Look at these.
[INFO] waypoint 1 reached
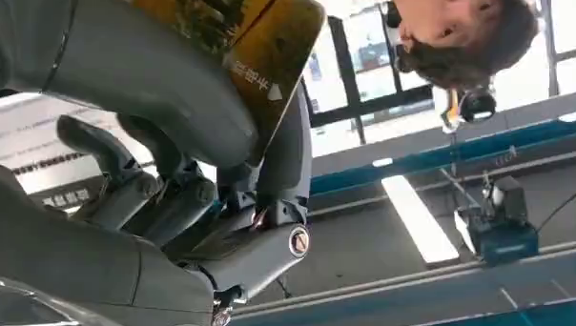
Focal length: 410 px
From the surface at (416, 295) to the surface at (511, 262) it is 49 centimeters.
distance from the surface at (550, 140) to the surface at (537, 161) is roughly 20 centimeters
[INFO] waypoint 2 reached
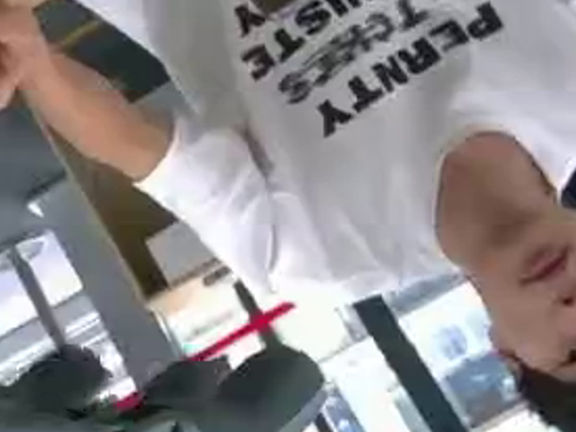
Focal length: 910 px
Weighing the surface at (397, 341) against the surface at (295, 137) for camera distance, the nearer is the surface at (295, 137).
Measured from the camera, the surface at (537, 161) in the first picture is 354 centimeters away.
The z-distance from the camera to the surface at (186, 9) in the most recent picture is 99 centimeters.
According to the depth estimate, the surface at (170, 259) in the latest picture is 254 centimeters from the camera.
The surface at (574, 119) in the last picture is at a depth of 94 centimeters.
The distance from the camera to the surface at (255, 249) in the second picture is 93 centimeters.
